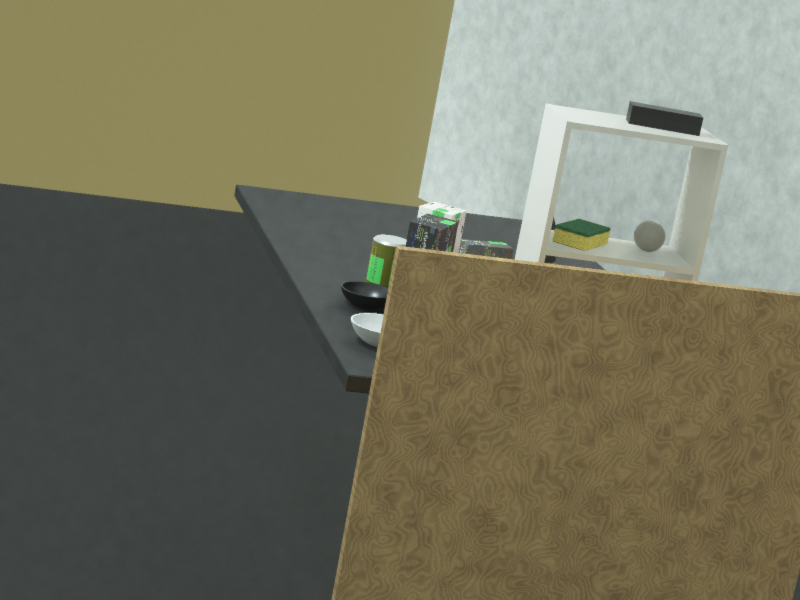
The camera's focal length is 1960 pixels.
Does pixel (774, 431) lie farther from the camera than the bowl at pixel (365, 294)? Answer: No
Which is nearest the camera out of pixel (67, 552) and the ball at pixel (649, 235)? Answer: The ball at pixel (649, 235)
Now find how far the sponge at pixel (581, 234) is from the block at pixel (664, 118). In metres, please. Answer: 0.25 meters
